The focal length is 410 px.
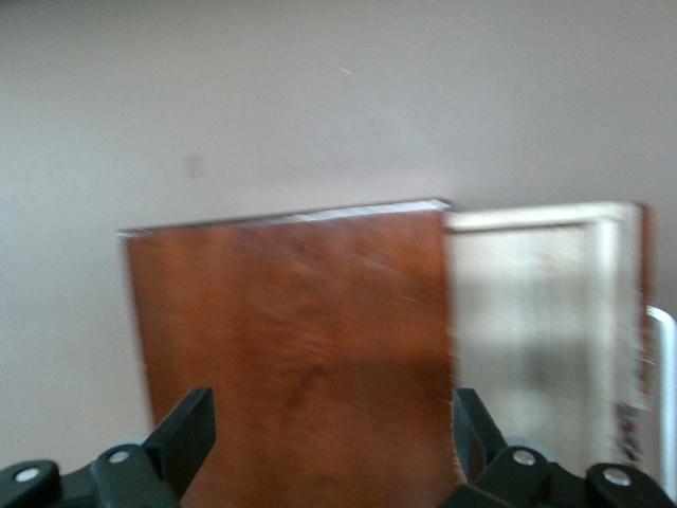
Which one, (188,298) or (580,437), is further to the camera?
(580,437)

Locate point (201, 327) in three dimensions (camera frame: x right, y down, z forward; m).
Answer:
(-0.112, 0.055, 0.328)

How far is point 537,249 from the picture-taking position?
0.449m

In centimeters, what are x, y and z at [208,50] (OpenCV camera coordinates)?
(-16.8, -26.4, 51.5)

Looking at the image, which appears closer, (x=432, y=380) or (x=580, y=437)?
(x=432, y=380)

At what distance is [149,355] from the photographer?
0.344m

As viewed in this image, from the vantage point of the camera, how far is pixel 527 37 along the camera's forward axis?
42.6 centimetres

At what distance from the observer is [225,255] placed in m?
0.313

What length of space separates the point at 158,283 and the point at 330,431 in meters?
0.181

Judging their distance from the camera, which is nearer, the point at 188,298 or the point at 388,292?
the point at 388,292

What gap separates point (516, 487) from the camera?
0.093m

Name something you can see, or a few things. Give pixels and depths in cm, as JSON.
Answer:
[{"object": "drawer", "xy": [534, 316], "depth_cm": 46.0}, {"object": "mahogany box", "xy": [285, 348], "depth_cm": 31.2}]

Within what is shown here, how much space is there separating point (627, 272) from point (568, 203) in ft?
0.312

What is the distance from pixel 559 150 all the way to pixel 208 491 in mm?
474

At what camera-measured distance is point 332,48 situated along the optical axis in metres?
0.477

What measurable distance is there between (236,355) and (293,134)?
11.50 inches

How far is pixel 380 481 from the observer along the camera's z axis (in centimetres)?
30.9

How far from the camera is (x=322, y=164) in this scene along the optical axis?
500 millimetres
